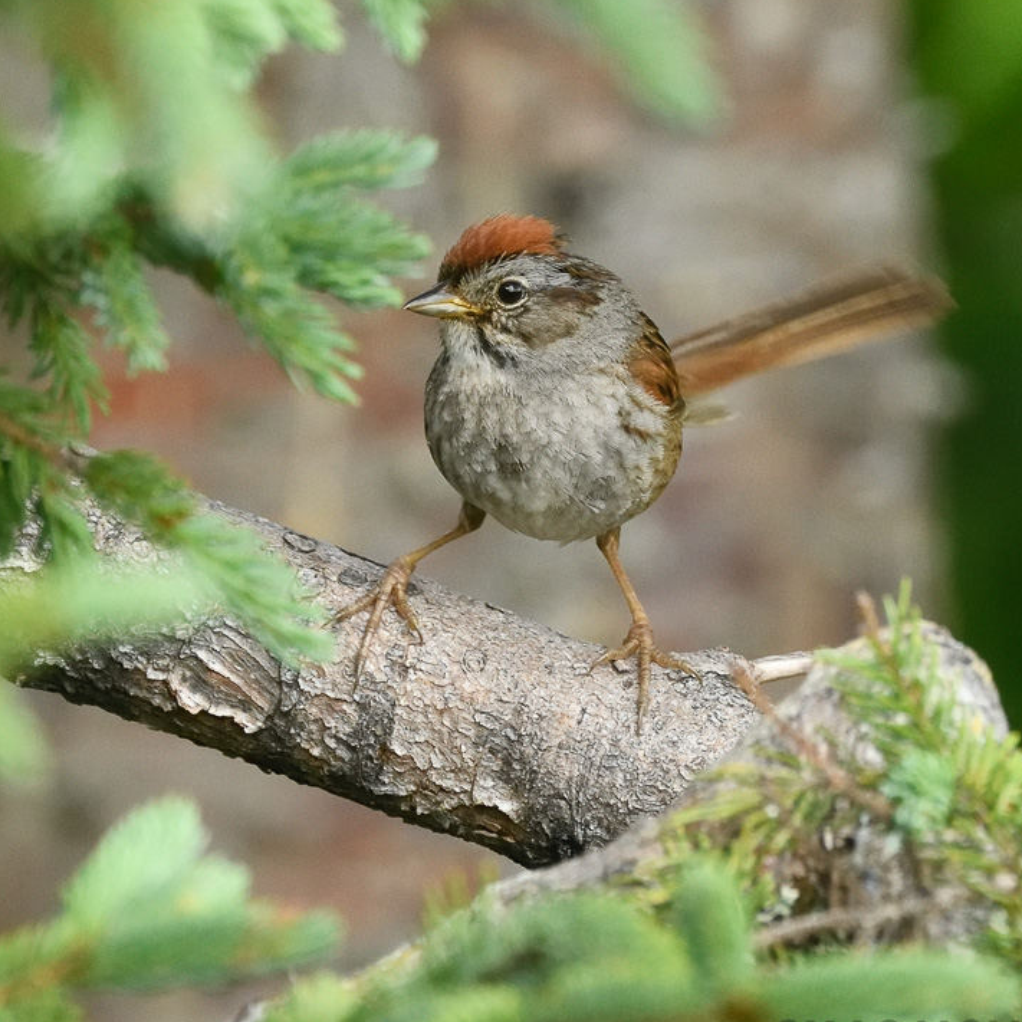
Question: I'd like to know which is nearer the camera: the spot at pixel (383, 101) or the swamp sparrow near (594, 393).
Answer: the swamp sparrow near (594, 393)

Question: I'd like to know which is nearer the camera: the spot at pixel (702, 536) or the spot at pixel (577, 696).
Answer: the spot at pixel (577, 696)

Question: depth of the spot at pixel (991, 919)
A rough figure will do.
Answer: about 31 cm

